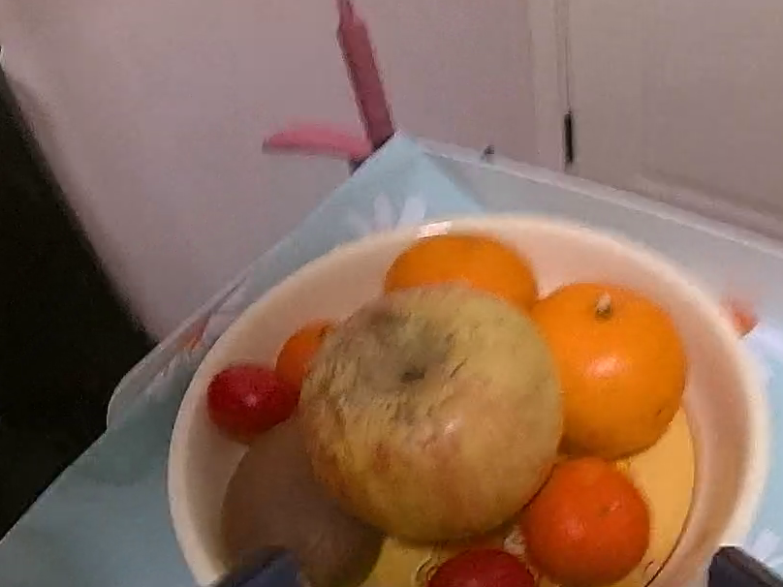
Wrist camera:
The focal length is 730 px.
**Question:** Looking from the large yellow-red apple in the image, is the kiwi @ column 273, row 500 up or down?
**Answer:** down

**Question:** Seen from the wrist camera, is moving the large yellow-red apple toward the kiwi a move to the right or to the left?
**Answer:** left

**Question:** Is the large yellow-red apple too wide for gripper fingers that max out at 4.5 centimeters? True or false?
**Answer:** true

